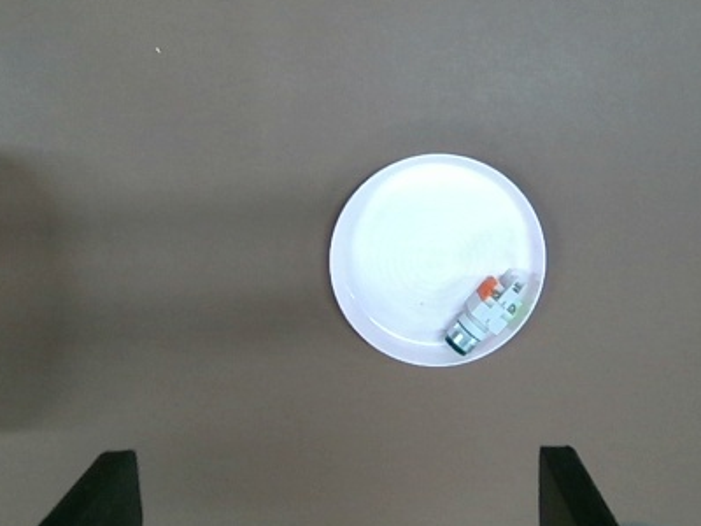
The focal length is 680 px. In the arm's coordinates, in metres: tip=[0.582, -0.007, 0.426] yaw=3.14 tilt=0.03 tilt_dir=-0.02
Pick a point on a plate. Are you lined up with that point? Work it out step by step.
Plate: pixel (416, 248)
Going straight down, the gripper lands at: (380, 227)
Error right in the picture: about 0.031 m
Error up in the picture: about -0.019 m
Picture right, in the arm's axes = (cos(yaw), sin(yaw)) = (cos(3.14), sin(3.14)) = (-1.000, 0.002)
Picture up, in the arm's axes = (-sin(yaw), cos(yaw)) = (-0.002, -1.000)
Move = error right * picture right + error up * picture up = 0.031 * (-1.000, 0.002) + (-0.019) * (-0.002, -1.000) = (-0.031, 0.019) m
Target = tip + move = (0.582, -0.007) + (-0.031, 0.019) = (0.551, 0.012) m
Length of the move = sqrt((-0.031)^2 + 0.019^2) = 0.036 m
Lined up (within 0.02 m)? 0.036 >= 0.02, so no
